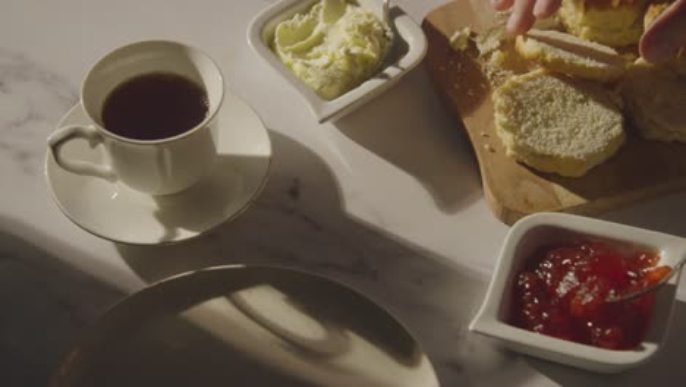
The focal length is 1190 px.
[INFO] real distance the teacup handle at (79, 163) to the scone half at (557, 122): 11.5 inches.
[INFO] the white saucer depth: 27.8 inches.
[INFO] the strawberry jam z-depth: 25.8 inches.
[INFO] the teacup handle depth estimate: 27.2 inches.
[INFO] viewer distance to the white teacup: 26.3 inches.
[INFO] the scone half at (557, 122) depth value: 29.1 inches.
